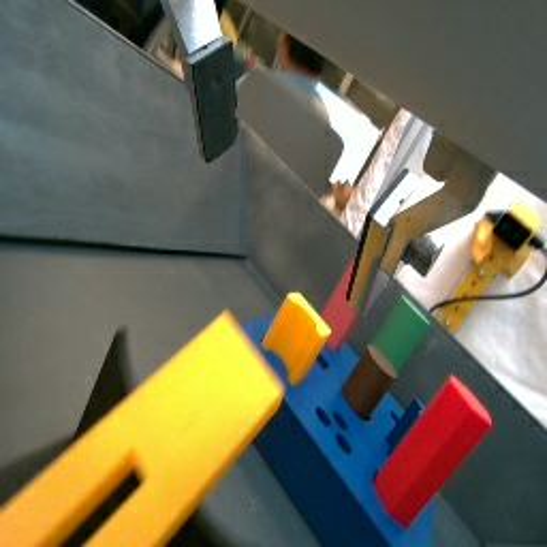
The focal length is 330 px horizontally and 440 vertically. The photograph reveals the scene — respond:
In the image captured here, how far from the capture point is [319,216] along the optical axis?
1.992ft

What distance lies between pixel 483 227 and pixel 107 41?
0.593m

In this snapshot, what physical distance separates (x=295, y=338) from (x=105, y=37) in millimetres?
357

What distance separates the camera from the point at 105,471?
0.154 metres

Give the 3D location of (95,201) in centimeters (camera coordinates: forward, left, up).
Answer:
(36.9, 19.2, 6.0)

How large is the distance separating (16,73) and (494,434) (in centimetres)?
66.5

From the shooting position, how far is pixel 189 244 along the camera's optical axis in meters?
0.500

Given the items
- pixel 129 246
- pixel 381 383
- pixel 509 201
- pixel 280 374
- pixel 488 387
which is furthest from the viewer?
pixel 509 201

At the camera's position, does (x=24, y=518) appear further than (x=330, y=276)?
No

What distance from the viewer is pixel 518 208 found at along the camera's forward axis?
490mm

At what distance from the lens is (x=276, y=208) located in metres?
0.638

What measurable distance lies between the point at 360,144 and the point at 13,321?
2.068ft

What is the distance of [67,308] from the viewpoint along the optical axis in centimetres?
29.1

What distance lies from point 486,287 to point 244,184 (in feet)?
1.462

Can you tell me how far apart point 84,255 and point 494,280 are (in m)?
0.611

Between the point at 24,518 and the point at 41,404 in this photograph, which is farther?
the point at 41,404

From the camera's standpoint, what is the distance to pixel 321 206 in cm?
60.9

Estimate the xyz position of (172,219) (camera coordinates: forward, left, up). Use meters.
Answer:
(0.474, 0.135, 0.058)

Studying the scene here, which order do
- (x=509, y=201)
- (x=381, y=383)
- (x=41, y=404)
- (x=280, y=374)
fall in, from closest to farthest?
1. (x=41, y=404)
2. (x=280, y=374)
3. (x=381, y=383)
4. (x=509, y=201)

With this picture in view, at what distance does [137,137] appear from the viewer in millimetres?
433

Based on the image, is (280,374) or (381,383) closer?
(280,374)

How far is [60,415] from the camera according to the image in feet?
0.739

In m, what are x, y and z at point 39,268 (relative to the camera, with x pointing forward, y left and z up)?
(0.302, 0.208, 0.004)
